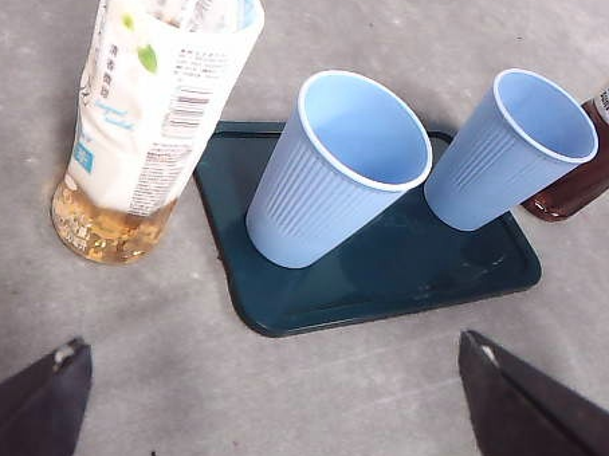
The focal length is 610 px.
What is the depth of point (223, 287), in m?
0.382
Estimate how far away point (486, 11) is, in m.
0.754
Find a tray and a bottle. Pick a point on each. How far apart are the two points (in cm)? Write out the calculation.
Tray: at (405, 264), depth: about 45.2 cm
Bottle: at (179, 24), depth: about 23.3 cm
Gap in the image plane: about 17.5 cm
Depth gap = 45.2 - 23.3 = 21.9 cm
Straight-line distance = sqrt(gap in the image plane^2 + depth gap^2) = sqrt(17.5^2 + 21.9^2) = 28.0 cm
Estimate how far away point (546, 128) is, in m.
0.468
